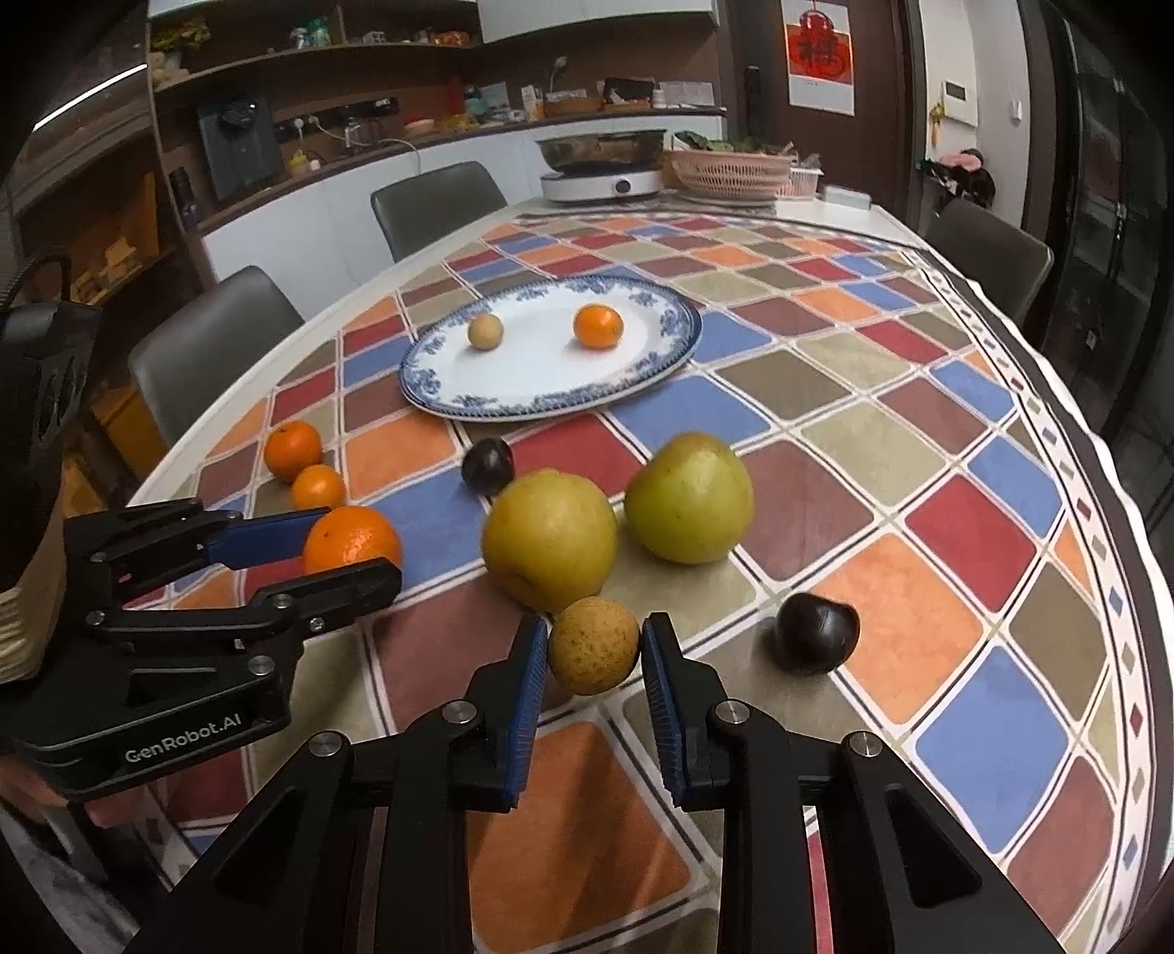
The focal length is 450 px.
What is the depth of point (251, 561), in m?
0.136
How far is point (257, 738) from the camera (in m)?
0.071
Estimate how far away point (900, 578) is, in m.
0.157
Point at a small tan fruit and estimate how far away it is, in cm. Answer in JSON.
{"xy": [595, 646], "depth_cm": 11.0}
